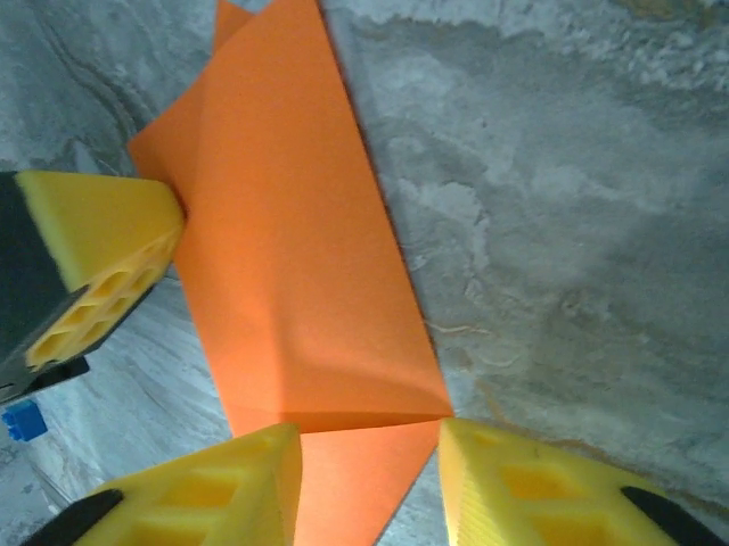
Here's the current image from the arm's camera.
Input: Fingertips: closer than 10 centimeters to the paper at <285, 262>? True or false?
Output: True.
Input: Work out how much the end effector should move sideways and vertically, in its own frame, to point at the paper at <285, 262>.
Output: 2.2 centimeters left / 2.5 centimeters up.
